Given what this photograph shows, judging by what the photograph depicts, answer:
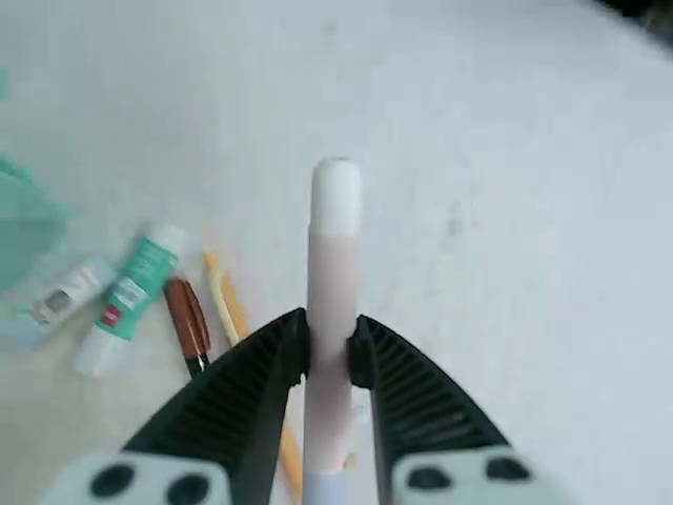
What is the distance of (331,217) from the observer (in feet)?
0.40

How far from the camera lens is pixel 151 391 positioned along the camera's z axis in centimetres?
24.8

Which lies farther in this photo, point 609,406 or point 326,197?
point 609,406

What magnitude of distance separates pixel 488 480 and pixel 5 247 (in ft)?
0.86

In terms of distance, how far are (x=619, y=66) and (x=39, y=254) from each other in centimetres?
35.6

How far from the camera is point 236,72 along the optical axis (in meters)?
0.27

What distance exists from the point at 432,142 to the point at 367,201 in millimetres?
53

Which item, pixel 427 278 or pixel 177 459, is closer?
pixel 177 459

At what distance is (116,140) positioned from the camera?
255 millimetres

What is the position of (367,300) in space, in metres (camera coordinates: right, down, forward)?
(0.011, 0.027, 0.270)

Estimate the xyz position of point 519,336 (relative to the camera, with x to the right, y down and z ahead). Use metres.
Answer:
(0.102, 0.049, 0.281)

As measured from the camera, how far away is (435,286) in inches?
10.88

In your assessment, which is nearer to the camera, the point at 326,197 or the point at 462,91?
the point at 326,197

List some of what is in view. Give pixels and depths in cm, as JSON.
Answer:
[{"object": "pale white-capped pen", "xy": [334, 233], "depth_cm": 12.2}]

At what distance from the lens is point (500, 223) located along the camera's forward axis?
0.934ft

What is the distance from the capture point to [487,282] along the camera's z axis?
281 millimetres

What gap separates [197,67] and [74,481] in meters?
0.24

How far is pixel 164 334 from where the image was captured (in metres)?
0.25
